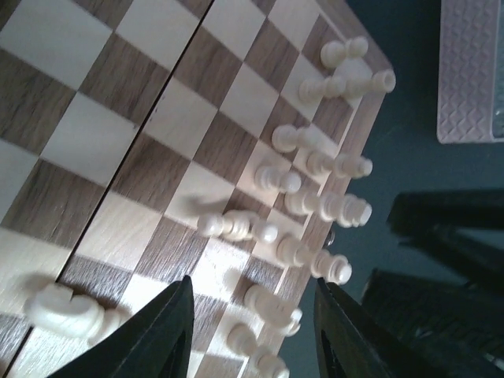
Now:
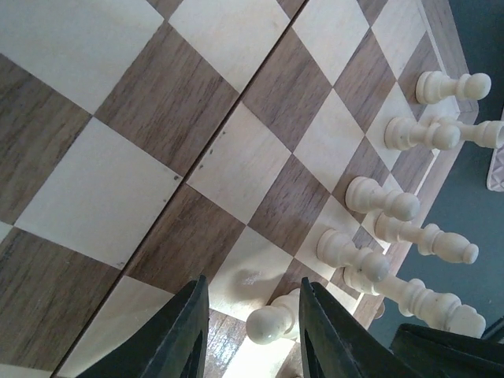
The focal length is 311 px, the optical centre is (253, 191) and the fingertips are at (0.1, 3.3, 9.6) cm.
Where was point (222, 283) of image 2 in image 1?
[179, 202]
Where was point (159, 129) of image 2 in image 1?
[119, 97]
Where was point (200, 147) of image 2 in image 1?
[148, 107]
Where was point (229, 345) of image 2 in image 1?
[193, 249]
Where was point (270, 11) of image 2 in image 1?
[183, 17]
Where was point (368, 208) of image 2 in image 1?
[289, 148]
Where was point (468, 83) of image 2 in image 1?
[350, 46]
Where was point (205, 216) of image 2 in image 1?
[159, 153]
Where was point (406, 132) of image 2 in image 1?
[311, 89]
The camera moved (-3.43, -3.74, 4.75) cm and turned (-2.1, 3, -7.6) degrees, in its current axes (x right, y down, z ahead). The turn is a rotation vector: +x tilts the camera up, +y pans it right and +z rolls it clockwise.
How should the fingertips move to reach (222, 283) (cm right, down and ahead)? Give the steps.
Match in image 1: (179, 202)
Lens distortion: small
Without the rotation = (179, 202) rotated by (2.1, -3, 7.6) degrees = (162, 180)
Shift in y = 180 − 283 = -103 px
Pixels from centre = 180 − 191 = -11 px
Depth = (focal length × move down − pixels from centre × move ahead) / shift = (311 × (-3.74) − (-11) × 4.75) / (-103) = (-1163.14 − (-52.25)) / (-103) = -1110.89 / (-103) = 10.8 cm
Right of the camera = (x − centre x) × depth / focal length = (222 − 253) × 10.8 / 311 = -1.1 cm
Down from the camera = (y − centre y) × depth / focal length = (283 − 191) × 10.8 / 311 = 3.2 cm
Offset = (right, down, depth) − fingertips = (-1.1, 3.2, 10.8) − (0.1, 3.3, 9.6) = (-1.2, -0.1, 1.2) cm
If I closed now, would that point be between the fingertips? maybe
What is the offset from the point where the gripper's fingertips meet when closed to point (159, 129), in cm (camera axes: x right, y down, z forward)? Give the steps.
Match in image 1: (119, 97)
Lens distortion: small
Without the rotation = (119, 97) rotated by (2.1, -3, 7.6) degrees = (112, 63)
Shift in y = 63 − 129 = -66 px
Pixels from centre = 63 − 191 = -128 px
Depth = (focal length × move down − pixels from centre × move ahead) / shift = (311 × (-3.74) − (-128) × 4.75) / (-66) = (-1163.14 − (-608)) / (-66) = -555.14 / (-66) = 8.4 cm
Right of the camera = (x − centre x) × depth / focal length = (159 − 253) × 8.4 / 311 = -2.5 cm
Down from the camera = (y − centre y) × depth / focal length = (129 − 191) × 8.4 / 311 = -1.7 cm
Offset = (right, down, depth) − fingertips = (-2.5, -1.7, 8.4) − (0.1, 3.3, 9.6) = (-2.6, -5.0, -1.2) cm
If I closed now, would that point be between the fingertips? no
